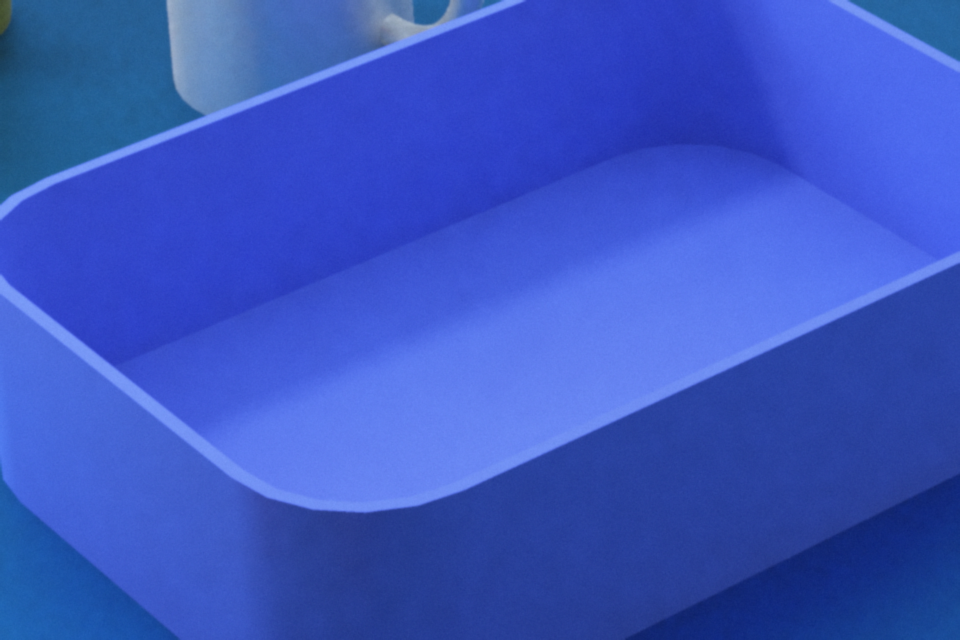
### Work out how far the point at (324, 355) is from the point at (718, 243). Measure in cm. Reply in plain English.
The distance of the point at (324, 355) from the point at (718, 243) is about 12.6 centimeters.

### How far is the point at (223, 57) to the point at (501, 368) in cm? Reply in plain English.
The distance separating the point at (223, 57) and the point at (501, 368) is roughly 17.2 centimeters.

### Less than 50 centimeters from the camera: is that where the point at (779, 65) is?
no

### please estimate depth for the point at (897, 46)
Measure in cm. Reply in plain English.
The distance from the camera to the point at (897, 46) comes out to 114.9 centimeters.

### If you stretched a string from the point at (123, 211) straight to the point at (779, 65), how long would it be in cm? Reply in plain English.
The Euclidean distance from the point at (123, 211) to the point at (779, 65) measures 21.1 centimeters.

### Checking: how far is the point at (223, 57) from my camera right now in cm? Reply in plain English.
The point at (223, 57) lies at roughly 124.4 centimeters from the camera.

